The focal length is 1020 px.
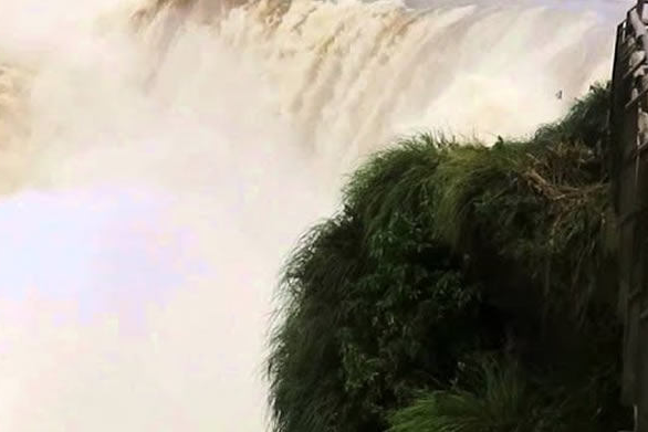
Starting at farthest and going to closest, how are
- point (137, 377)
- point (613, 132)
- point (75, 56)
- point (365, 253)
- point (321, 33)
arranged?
point (75, 56), point (321, 33), point (137, 377), point (365, 253), point (613, 132)

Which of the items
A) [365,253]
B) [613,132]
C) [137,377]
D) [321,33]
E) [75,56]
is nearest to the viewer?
[613,132]

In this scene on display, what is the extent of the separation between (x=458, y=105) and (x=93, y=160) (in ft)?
21.8

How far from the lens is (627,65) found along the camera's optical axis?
5678 mm

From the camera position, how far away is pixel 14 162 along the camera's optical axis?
16.9 metres

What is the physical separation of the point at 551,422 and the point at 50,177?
13018mm

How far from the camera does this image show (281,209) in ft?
46.2

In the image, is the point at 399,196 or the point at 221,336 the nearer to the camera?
the point at 399,196

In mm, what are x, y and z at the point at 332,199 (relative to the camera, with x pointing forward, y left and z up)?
(13516, -112, 222)

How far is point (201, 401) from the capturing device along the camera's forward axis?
11.0m

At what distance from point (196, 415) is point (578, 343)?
591 cm

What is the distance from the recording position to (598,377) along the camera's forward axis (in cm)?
528

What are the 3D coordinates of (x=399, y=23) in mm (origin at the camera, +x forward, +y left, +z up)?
(14654, -1094, 2778)

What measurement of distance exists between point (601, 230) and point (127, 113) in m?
12.4

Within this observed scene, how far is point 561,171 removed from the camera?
6.67 meters

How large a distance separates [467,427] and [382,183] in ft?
9.56

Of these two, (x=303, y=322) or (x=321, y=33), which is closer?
(x=303, y=322)

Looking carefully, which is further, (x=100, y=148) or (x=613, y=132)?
(x=100, y=148)

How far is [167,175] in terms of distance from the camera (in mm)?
15780

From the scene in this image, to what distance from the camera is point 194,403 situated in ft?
36.1

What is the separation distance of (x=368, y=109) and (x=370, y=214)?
669cm

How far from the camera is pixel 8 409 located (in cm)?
1172

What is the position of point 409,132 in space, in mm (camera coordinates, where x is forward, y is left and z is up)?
(12414, -1045, 1025)
